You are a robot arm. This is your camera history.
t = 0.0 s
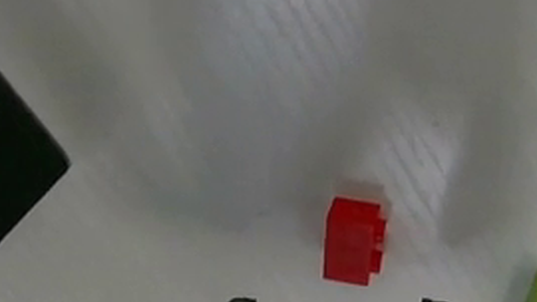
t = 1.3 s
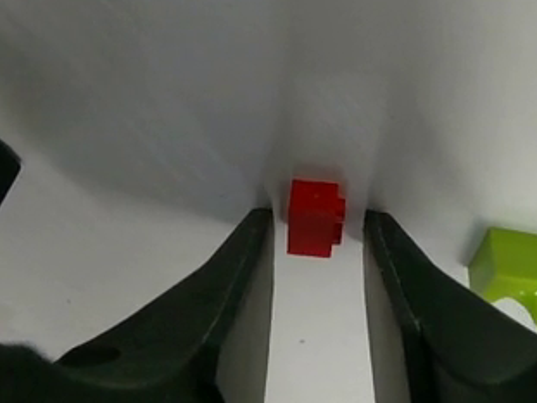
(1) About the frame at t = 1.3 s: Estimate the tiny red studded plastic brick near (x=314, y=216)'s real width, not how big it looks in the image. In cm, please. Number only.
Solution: 1.2
